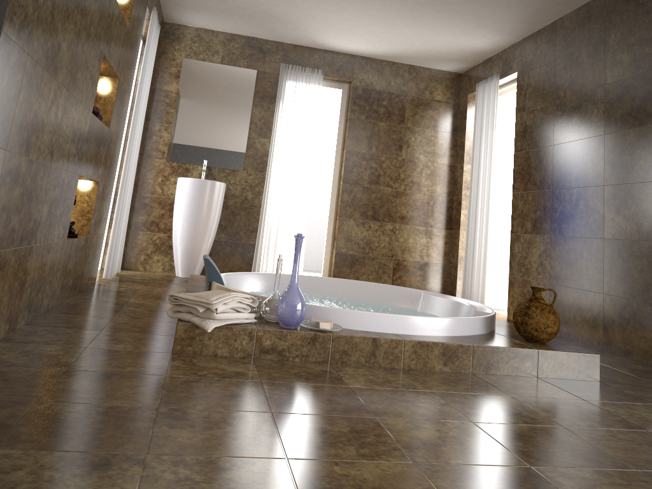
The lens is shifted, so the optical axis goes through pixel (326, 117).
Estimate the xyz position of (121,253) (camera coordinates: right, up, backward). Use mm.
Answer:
(-1750, -1156, -4706)

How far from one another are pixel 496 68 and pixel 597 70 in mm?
1554

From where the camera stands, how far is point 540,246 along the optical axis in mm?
4379

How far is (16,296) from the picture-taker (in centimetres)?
231

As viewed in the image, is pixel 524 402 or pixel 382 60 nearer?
pixel 524 402

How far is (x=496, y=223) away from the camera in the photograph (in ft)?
18.8

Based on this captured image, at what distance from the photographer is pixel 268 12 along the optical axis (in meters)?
5.17

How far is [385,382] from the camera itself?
217cm

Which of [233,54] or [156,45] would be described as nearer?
[156,45]

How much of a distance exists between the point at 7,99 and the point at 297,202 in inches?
156

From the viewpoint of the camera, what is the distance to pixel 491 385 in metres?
2.32

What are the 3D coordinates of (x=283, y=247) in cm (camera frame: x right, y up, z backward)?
(-44, -131, -557)

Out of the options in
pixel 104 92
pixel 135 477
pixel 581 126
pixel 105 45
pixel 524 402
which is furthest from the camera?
pixel 581 126

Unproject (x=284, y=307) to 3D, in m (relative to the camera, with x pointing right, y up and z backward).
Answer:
(-0.18, -0.83, -2.41)

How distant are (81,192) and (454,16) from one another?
326 centimetres

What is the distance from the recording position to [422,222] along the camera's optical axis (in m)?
5.93

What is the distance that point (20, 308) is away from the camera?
2374 mm

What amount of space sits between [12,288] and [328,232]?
383 cm

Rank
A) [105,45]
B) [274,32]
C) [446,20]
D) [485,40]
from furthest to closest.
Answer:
1. [274,32]
2. [485,40]
3. [446,20]
4. [105,45]

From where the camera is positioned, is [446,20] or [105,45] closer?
[105,45]

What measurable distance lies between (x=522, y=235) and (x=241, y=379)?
3.30 m

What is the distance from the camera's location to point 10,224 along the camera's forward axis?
210 centimetres

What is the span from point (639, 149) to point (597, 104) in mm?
549
